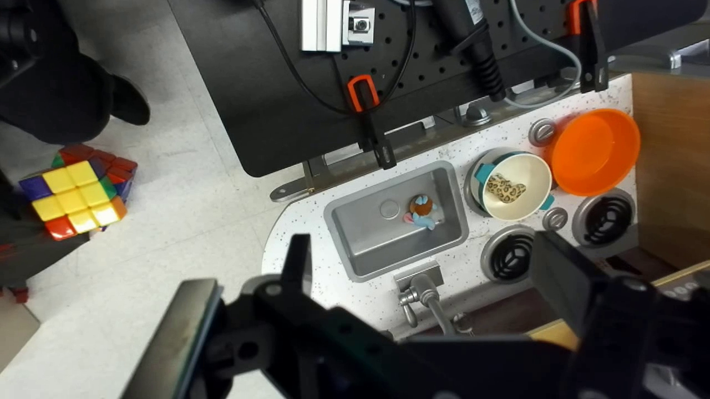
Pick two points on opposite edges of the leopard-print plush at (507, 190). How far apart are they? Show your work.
True size ~ 6.5 cm
Edge pixels: (487, 182), (520, 196)
Size in the image = sqrt((520 - 487)**2 + (196 - 182)**2) = 36 px
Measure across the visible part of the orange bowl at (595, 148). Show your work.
True size ~ 15.1 cm
Edge pixels: (578, 116), (613, 187)
Size in the image = sqrt((613 - 578)**2 + (187 - 116)**2) = 79 px
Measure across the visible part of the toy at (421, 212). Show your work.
True size ~ 6.5 cm
Edge pixels: (418, 225), (427, 196)
Size in the image = sqrt((427 - 418)**2 + (225 - 196)**2) = 30 px
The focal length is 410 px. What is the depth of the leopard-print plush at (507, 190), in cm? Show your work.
Distance from the camera = focal length * true size / size in the image = 410 * 6.5 / 36 = 74.0 cm
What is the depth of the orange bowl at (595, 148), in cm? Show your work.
Distance from the camera = focal length * true size / size in the image = 410 * 15.1 / 79 = 78.4 cm
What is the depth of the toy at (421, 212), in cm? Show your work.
Distance from the camera = focal length * true size / size in the image = 410 * 6.5 / 30 = 88.8 cm
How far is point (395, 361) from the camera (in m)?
0.08
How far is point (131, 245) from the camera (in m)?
1.39
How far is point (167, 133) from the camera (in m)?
1.27
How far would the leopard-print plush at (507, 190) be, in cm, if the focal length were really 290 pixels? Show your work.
Distance from the camera = focal length * true size / size in the image = 290 * 6.5 / 36 = 52.4 cm
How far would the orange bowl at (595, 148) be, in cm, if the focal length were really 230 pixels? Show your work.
Distance from the camera = focal length * true size / size in the image = 230 * 15.1 / 79 = 44.0 cm
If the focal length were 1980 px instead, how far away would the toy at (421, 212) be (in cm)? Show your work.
Distance from the camera = focal length * true size / size in the image = 1980 * 6.5 / 30 = 429.0 cm
